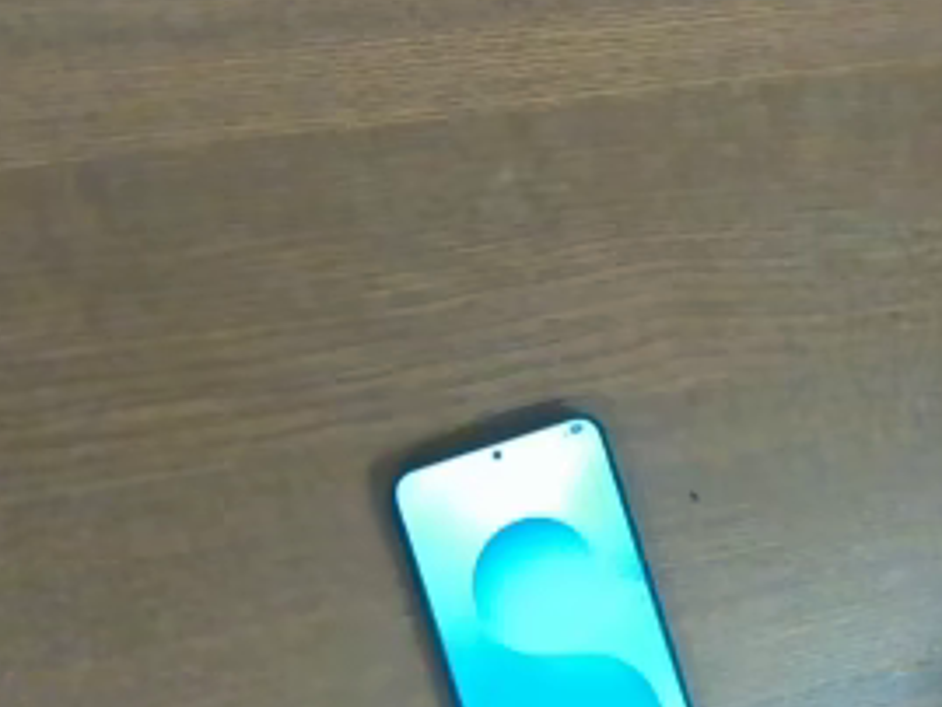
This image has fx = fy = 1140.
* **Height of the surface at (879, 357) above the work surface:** 0.000 meters
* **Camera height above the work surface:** 0.381 meters
